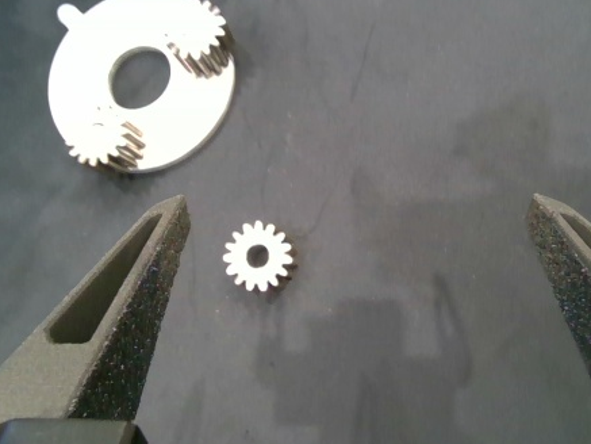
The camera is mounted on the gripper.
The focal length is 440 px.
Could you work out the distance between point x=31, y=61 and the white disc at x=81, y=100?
6.3 cm

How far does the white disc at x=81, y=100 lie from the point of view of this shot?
32.3 cm

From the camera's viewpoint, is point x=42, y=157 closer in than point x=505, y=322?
no

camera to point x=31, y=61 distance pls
34.5 cm

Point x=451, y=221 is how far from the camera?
27.5 cm

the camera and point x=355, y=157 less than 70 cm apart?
yes

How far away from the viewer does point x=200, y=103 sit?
31.0 cm

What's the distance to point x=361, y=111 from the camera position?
29.6 cm

